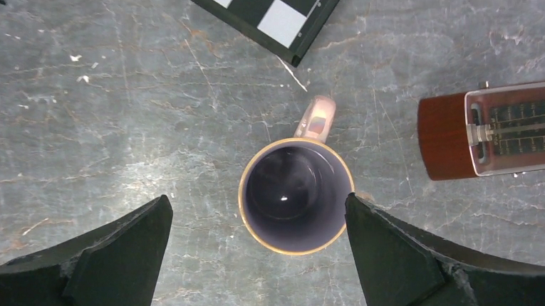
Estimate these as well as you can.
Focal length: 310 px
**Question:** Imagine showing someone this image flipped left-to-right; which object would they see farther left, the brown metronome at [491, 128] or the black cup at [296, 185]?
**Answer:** the brown metronome

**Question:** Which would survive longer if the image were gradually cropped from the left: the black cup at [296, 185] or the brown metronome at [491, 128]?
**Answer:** the brown metronome

